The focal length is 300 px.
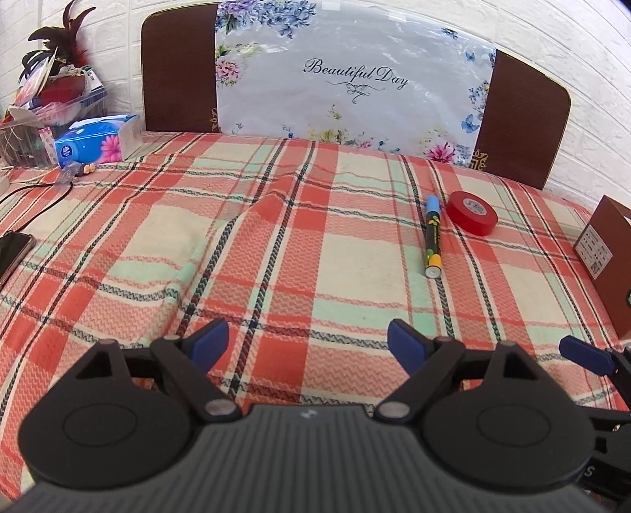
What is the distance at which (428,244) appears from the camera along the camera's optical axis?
0.827ft

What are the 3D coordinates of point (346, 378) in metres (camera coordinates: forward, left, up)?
(0.163, -0.024, -0.073)

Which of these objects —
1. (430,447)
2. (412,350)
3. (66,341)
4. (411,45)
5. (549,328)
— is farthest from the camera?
(411,45)

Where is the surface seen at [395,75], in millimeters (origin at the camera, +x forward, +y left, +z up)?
(368, -134, 269)

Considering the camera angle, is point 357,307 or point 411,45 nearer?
point 357,307

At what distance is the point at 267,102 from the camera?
421 mm

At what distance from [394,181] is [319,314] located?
22.4 cm

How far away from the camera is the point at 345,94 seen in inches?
15.69

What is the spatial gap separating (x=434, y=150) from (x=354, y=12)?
257mm

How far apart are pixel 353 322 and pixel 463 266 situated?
129mm

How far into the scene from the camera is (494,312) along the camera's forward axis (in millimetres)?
209

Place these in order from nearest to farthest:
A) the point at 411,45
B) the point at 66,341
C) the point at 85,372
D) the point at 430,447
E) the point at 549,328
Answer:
the point at 430,447, the point at 85,372, the point at 66,341, the point at 549,328, the point at 411,45

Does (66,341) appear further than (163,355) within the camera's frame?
Yes

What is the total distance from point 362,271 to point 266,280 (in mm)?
77

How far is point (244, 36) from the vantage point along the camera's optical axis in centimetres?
34.8

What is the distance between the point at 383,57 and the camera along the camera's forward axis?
1.159 feet

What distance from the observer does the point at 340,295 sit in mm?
215

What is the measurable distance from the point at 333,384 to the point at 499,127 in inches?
19.03

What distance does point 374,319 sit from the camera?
0.657ft

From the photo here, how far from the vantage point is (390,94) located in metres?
0.389

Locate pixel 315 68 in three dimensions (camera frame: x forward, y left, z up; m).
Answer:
(0.377, -0.014, 0.278)

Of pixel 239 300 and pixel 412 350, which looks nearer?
pixel 412 350

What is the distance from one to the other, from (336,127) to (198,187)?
249 millimetres
